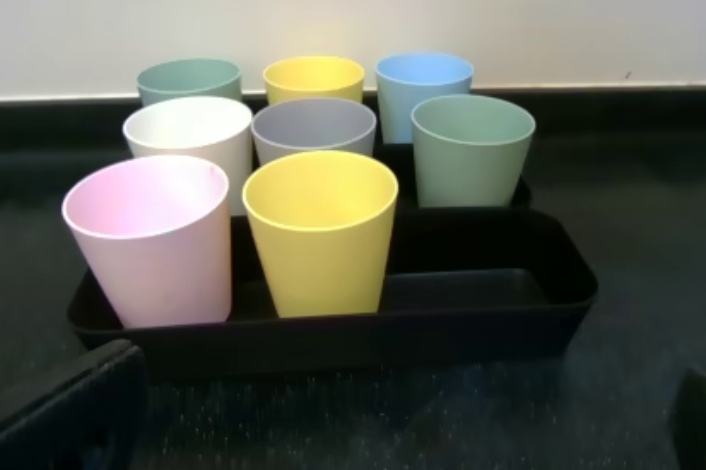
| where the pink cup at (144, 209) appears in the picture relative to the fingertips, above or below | above |
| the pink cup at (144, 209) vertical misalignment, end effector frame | 5.1cm down |
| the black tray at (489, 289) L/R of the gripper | right |
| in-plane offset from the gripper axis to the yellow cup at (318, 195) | 4.6cm left; 4.8cm down |
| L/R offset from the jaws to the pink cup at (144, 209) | 13.6cm left |
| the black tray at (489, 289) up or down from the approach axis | down |
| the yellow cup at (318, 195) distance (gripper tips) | 20.7cm |
